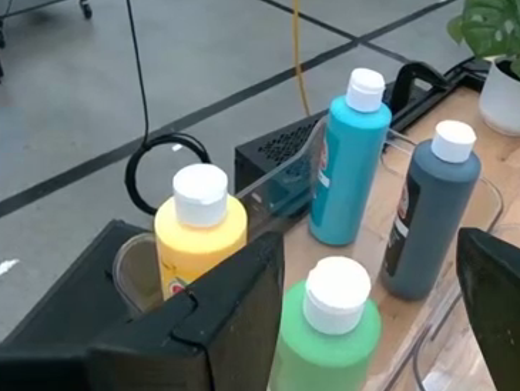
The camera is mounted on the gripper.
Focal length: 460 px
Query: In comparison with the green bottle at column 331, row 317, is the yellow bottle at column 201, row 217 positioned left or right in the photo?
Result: left
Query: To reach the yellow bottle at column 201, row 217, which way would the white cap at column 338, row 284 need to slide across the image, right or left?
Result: left
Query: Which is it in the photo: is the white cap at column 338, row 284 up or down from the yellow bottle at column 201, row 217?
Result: down
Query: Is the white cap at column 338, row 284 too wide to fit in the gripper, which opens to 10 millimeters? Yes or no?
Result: yes
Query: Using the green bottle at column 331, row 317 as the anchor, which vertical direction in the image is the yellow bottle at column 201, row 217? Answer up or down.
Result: up
